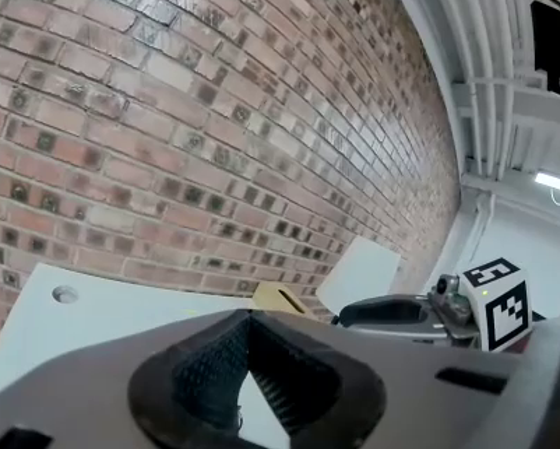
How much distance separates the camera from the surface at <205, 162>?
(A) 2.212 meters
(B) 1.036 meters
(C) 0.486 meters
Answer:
(C)
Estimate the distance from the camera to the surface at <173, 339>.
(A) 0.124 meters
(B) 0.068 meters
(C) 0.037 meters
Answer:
(B)
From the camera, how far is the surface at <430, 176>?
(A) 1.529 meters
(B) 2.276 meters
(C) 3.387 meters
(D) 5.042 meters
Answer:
(A)
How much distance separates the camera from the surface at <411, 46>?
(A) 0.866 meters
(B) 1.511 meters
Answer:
(A)
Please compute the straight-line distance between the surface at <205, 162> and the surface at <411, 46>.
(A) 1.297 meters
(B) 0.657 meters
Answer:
(A)
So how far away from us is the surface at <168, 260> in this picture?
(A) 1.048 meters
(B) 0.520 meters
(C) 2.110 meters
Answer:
(B)
